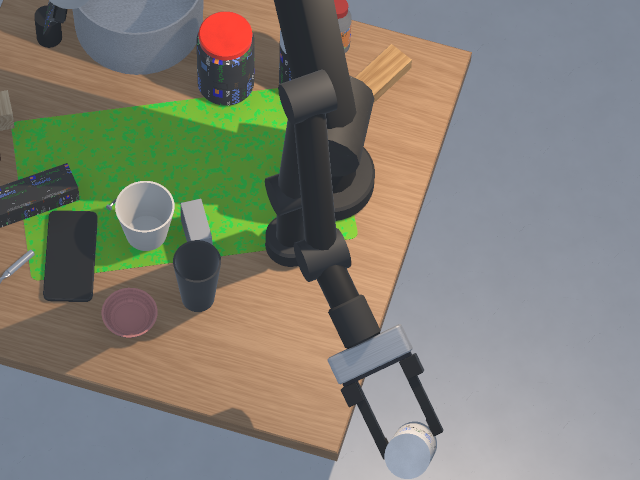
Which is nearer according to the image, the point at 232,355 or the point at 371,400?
the point at 232,355

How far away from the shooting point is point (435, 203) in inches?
197.52

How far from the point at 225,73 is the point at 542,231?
2.904ft

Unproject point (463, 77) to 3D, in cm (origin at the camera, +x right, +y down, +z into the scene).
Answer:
(21.6, -24.4, 443.5)

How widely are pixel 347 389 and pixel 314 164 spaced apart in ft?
1.027

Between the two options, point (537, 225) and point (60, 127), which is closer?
point (60, 127)

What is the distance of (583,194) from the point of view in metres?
5.032

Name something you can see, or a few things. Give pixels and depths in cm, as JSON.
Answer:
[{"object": "cup", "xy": [145, 214], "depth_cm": 429.6}, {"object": "jar", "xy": [225, 58], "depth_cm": 428.3}]

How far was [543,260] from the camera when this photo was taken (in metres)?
4.968

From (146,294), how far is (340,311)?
0.390 metres

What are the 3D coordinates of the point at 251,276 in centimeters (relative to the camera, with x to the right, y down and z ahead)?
(-9.9, 5.3, 426.0)

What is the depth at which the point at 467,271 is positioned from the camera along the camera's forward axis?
16.255 ft

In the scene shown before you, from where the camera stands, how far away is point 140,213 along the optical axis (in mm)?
4292

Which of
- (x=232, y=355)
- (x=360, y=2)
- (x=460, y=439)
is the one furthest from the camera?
(x=360, y=2)

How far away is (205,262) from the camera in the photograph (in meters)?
4.199

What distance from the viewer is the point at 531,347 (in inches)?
192.44

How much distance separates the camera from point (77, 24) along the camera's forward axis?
440.1 centimetres

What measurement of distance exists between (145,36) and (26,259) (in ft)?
1.226
